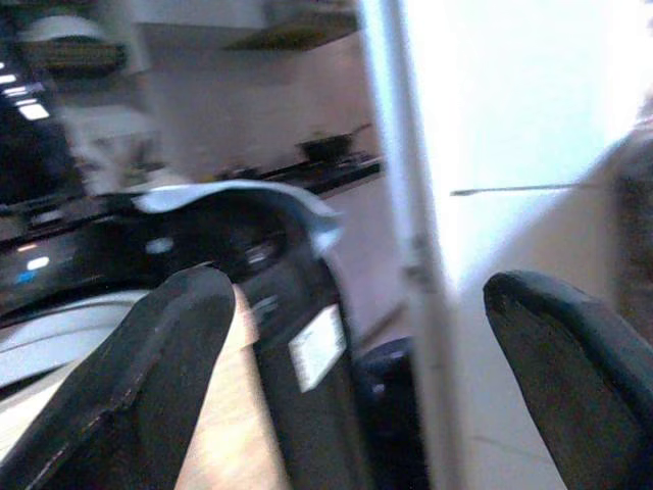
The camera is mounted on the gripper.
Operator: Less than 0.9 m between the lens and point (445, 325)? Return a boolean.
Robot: True
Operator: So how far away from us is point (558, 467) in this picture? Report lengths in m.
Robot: 0.076 m
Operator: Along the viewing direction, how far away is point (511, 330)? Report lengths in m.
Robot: 0.092 m
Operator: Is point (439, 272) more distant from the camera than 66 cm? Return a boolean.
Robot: False
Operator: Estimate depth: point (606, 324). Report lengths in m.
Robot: 0.068 m
